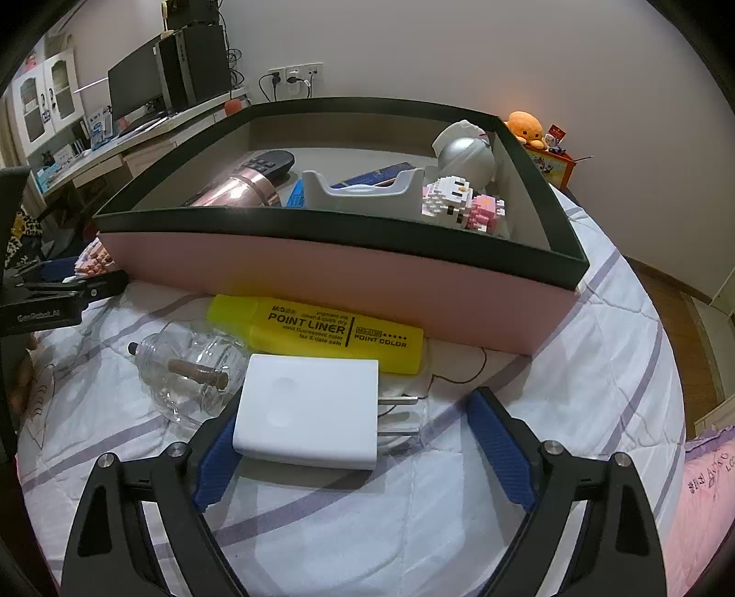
Which one is more in the foreground, the spot at (359, 306) or the spot at (354, 439)?
Going with the spot at (354, 439).
Which one is more in the foreground, the spot at (506, 422) or the spot at (217, 373)?
Going with the spot at (506, 422).
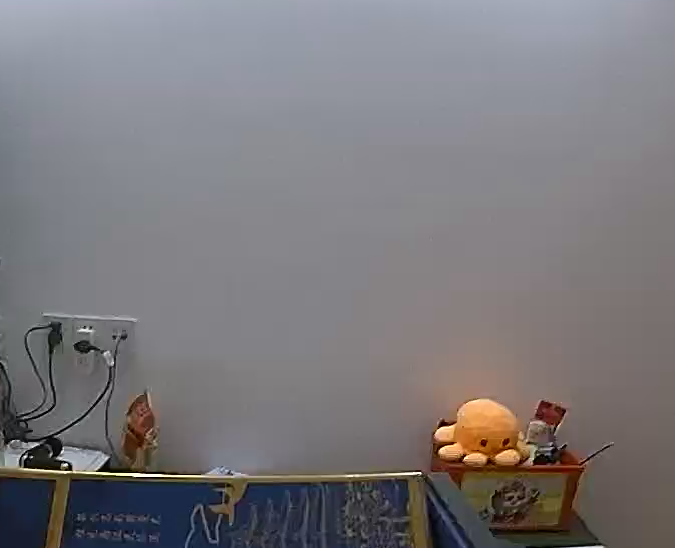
Which one is more in the foreground, the spot at (459, 533) or the spot at (261, 203)?
Going with the spot at (459, 533).
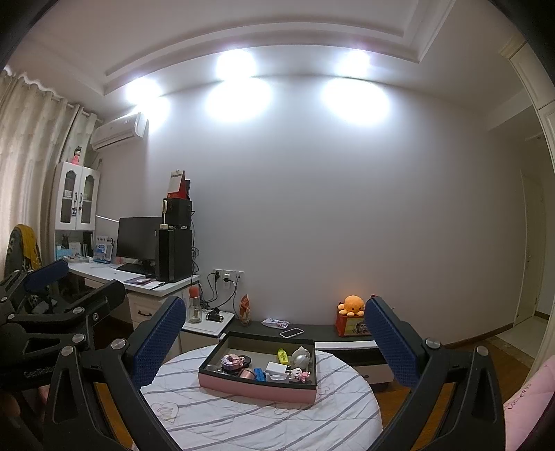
Which one is more in the foreground, the spot at (290, 167) or the spot at (310, 352)?
Going with the spot at (310, 352).
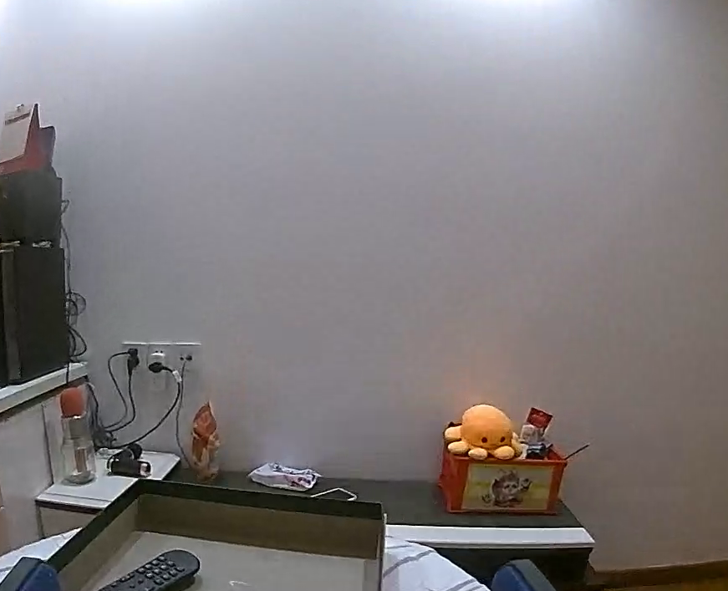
Which one is more in the foreground, the spot at (51, 376) or the spot at (425, 87)?
Going with the spot at (51, 376).
